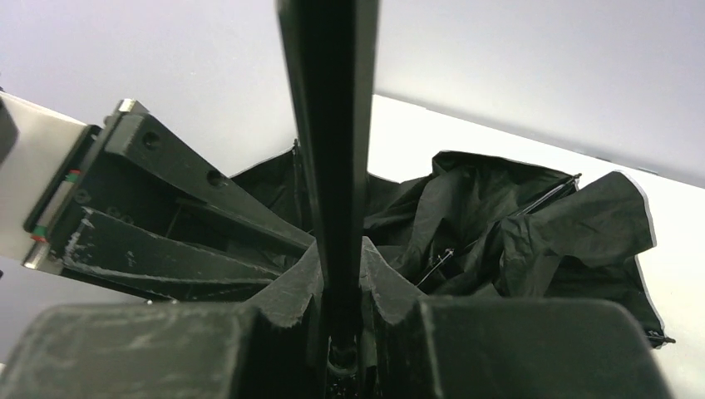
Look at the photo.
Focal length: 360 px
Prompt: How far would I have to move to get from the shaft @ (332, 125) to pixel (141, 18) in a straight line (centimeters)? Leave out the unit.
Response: 70.5

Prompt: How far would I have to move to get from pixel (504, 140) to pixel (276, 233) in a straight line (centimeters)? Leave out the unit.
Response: 60.5

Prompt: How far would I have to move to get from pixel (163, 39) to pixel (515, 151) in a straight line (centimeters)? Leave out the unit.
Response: 65.2

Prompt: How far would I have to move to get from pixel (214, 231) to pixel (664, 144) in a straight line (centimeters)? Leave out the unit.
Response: 59.4

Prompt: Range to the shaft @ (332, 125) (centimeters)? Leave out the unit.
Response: 4.8

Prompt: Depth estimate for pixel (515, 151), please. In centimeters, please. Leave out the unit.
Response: 64.1

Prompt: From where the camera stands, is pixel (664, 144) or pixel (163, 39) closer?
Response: pixel (664, 144)

